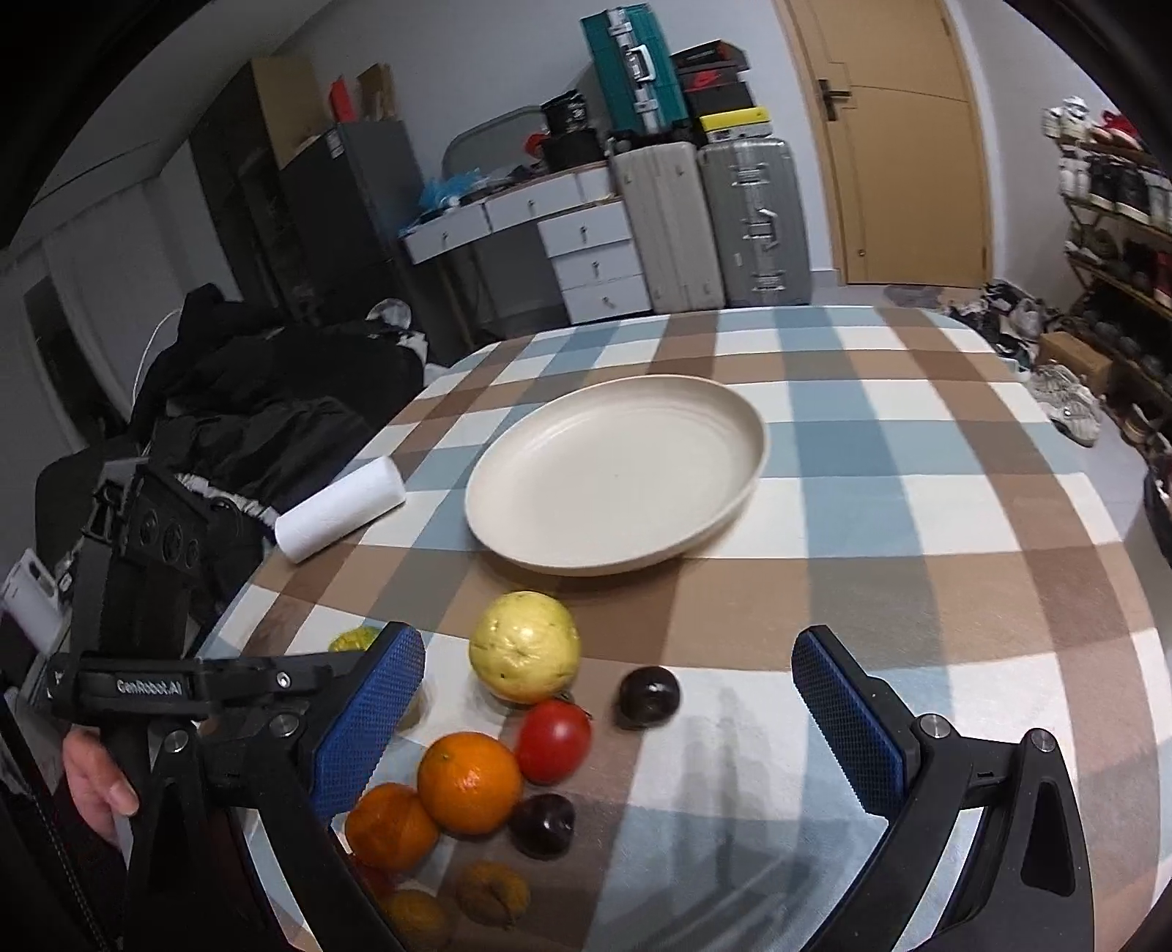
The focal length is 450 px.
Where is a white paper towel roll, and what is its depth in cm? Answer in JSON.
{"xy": [372, 491], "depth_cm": 35.2}
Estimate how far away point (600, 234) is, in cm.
158.2
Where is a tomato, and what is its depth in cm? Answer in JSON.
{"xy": [555, 729], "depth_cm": 16.4}
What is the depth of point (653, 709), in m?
0.170
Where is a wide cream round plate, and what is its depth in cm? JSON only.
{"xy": [620, 474], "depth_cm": 32.1}
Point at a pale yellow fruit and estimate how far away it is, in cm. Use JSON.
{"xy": [527, 646], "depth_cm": 17.7}
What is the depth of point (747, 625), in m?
0.204
